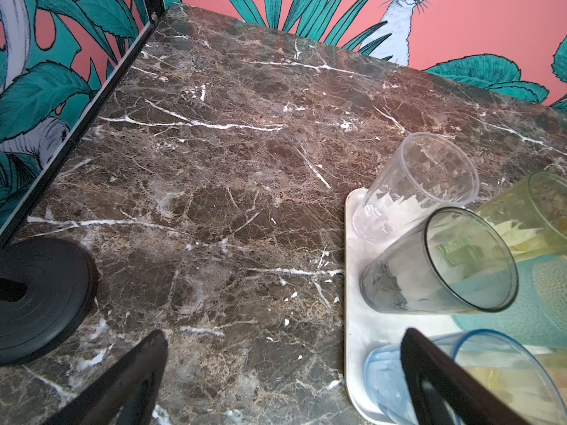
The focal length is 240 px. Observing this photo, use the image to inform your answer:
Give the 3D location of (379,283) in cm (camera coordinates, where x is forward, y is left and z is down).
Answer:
(27.0, -10.7, 7.4)

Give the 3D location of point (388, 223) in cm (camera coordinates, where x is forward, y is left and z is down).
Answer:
(28.8, -12.6, 1.2)

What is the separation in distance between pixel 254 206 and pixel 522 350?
28.9 cm

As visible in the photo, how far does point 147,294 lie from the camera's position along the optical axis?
27.1 cm

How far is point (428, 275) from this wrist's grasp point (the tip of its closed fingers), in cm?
15.0

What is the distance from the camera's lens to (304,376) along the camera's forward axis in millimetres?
267

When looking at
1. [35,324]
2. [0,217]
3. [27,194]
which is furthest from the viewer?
[27,194]

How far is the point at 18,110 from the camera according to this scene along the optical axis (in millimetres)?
298

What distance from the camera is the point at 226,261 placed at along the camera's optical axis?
303 millimetres

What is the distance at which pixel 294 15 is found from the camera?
525 millimetres

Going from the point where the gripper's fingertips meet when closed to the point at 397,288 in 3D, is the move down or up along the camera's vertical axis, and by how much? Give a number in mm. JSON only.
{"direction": "down", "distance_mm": 22}

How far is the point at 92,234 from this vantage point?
28.6 cm

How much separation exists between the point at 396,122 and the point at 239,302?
43.7 centimetres

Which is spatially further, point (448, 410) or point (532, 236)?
point (532, 236)

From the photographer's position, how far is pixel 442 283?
0.599ft

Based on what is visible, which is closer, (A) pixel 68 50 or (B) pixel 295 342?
(B) pixel 295 342

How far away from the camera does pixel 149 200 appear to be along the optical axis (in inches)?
12.48

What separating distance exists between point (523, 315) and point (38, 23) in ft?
2.106

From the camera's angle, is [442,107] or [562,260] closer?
[562,260]

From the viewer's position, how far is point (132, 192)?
317mm

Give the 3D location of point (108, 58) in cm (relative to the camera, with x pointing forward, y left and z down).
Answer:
(43.7, 32.7, -27.0)

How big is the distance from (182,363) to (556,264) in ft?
1.295

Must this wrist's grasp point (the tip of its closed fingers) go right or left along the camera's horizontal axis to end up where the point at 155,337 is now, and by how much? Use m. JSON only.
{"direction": "left", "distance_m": 0.048}

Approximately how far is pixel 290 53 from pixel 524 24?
503 mm

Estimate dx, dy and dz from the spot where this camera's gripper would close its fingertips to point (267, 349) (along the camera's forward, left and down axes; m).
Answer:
(0.175, 0.017, 0.095)

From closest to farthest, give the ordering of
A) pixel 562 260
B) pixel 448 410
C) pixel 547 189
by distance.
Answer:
pixel 448 410 < pixel 562 260 < pixel 547 189

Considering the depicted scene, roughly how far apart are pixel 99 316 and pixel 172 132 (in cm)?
24.9
